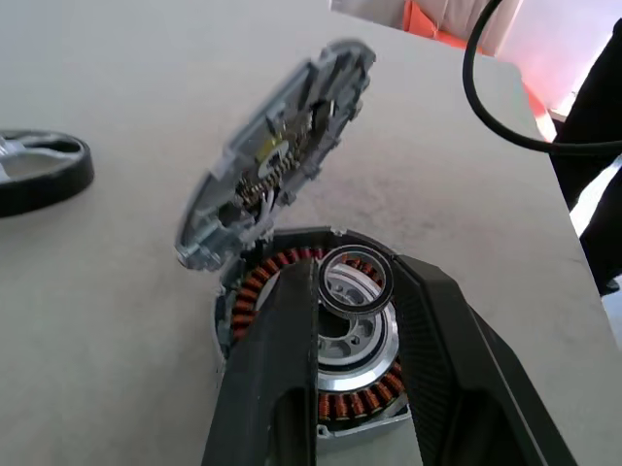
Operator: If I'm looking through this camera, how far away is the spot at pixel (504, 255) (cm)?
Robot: About 23.0 centimeters.
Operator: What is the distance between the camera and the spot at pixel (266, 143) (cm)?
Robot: Close to 11.8 centimeters.
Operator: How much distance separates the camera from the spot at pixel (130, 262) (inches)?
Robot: I'd say 7.2 inches.
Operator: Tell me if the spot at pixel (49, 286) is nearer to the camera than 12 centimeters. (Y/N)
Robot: N
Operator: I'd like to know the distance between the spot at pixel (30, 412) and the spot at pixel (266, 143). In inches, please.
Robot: Estimated: 4.9 inches.
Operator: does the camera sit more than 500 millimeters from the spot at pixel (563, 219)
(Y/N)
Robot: N
